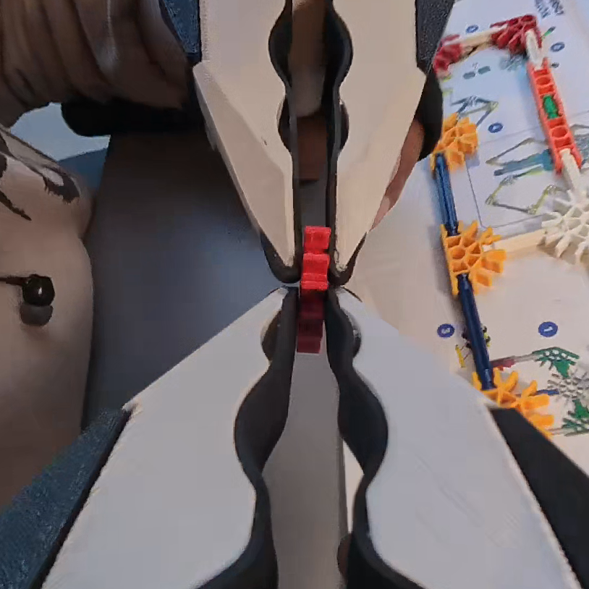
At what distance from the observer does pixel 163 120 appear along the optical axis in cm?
38.9

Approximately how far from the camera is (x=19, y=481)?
9.24 inches

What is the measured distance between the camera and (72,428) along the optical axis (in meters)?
0.27

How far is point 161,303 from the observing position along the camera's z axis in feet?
0.99

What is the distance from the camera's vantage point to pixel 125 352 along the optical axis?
0.952 ft

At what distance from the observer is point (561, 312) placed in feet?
0.72

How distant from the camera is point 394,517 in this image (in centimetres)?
7.3

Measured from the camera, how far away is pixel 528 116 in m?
0.29

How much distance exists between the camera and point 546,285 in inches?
8.99
